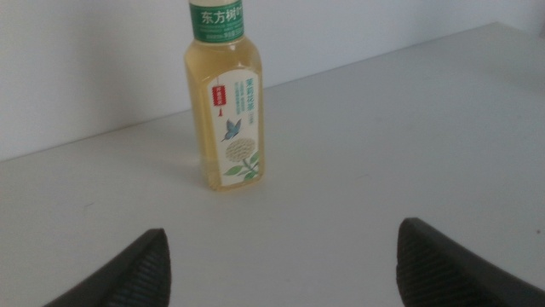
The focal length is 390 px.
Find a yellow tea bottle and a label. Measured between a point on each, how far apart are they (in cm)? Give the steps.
Yellow tea bottle: at (222, 55), depth ≈ 30.2 cm
Label: at (218, 25), depth ≈ 29.2 cm
Difference in the image plane ≈ 2.0 cm
Depth difference = 30.2 - 29.2 = 1.0 cm
Straight-line distance = √(difference in the image plane² + depth difference²) = √(2.0² + 1.0²) = 2.2 cm
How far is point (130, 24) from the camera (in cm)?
41.4
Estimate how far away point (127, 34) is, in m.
0.418
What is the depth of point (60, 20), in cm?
38.1
